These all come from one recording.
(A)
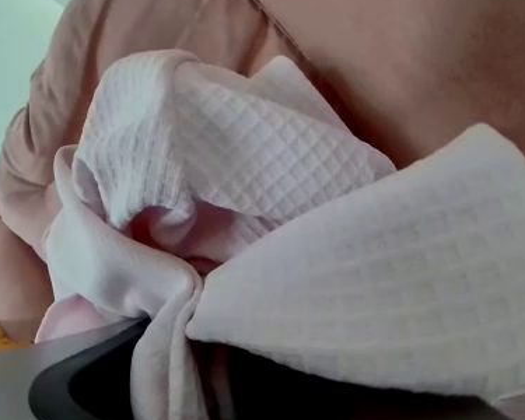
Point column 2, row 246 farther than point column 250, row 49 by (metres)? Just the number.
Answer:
0.033
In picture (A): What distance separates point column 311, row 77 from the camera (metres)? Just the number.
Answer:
0.114
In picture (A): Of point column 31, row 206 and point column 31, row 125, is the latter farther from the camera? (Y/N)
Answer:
N
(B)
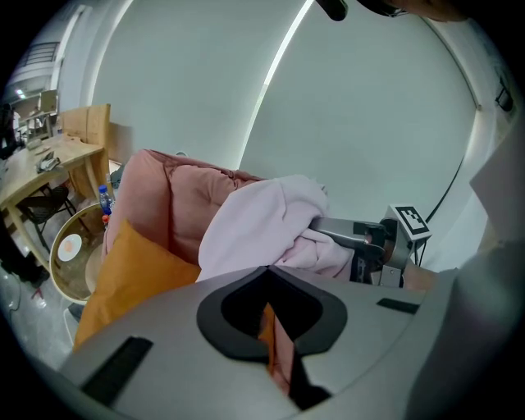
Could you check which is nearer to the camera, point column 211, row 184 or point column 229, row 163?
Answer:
point column 211, row 184
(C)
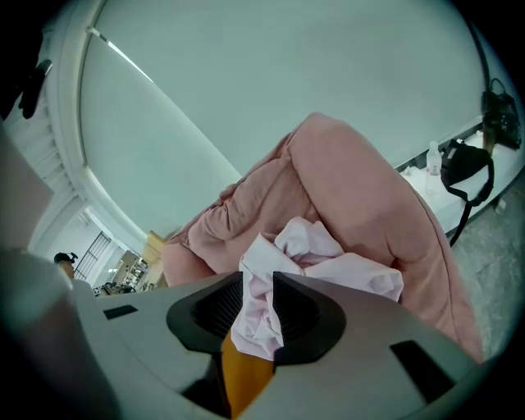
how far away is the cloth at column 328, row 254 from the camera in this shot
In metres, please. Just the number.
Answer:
0.191
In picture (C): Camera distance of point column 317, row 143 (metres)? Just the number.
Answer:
0.202
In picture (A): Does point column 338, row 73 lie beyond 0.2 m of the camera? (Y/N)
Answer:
N
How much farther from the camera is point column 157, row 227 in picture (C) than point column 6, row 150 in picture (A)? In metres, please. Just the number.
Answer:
1.022
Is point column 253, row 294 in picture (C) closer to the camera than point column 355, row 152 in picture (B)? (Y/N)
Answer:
Y
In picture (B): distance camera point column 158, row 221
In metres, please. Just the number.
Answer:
0.272
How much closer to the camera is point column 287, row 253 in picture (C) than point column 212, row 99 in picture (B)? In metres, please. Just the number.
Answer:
0.257
